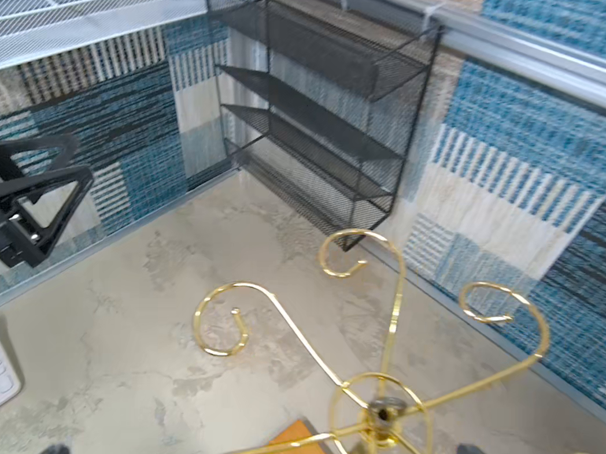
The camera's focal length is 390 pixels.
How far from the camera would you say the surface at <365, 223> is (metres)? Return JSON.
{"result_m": 0.695}

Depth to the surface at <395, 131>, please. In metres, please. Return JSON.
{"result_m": 0.660}

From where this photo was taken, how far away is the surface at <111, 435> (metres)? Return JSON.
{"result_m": 0.486}

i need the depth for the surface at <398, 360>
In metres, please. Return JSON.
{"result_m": 0.608}

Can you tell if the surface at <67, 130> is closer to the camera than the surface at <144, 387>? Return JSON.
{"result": false}

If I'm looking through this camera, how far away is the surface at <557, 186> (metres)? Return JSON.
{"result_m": 0.538}

